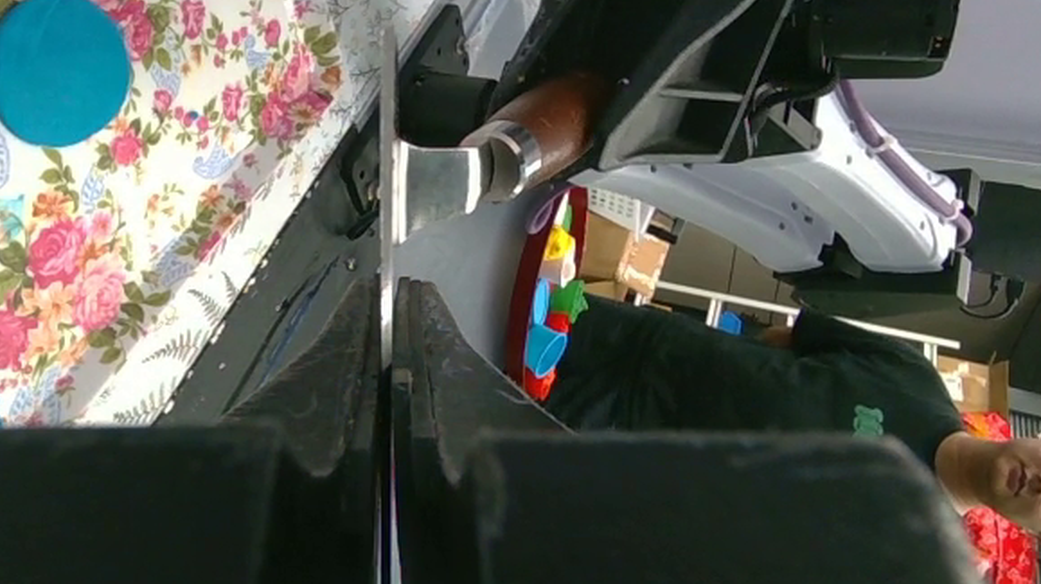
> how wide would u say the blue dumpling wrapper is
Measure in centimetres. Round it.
Roughly 6cm.
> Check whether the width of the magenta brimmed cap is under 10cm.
The camera can't see the magenta brimmed cap from here.
